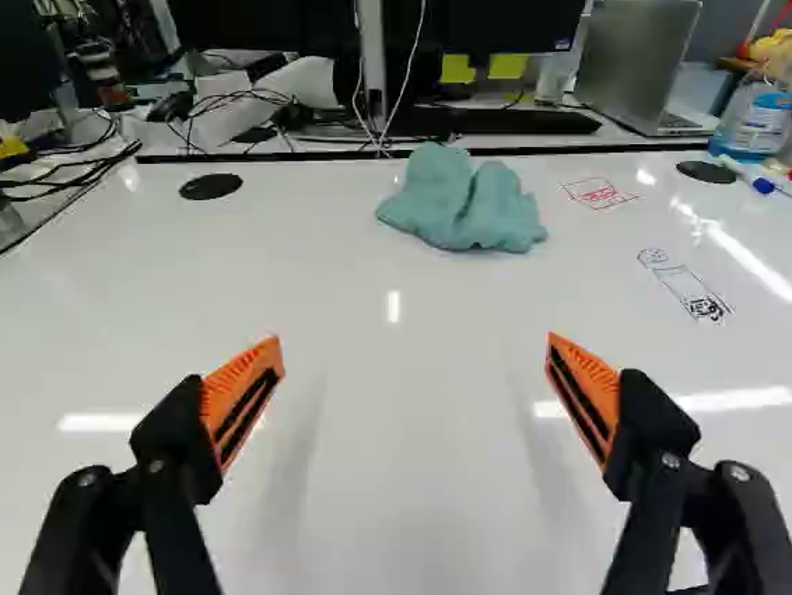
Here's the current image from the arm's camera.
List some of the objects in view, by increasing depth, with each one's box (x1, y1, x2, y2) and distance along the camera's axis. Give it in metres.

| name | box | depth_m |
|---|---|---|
| teal cloth | [376, 143, 547, 253] | 0.430 |
| whiteboard marker | [714, 154, 775, 196] | 0.538 |
| black keyboard | [390, 108, 602, 137] | 0.681 |
| yellow sticky note | [439, 55, 476, 84] | 0.712 |
| black keyboard | [660, 111, 700, 129] | 0.719 |
| yellow sticky note | [488, 53, 529, 80] | 0.734 |

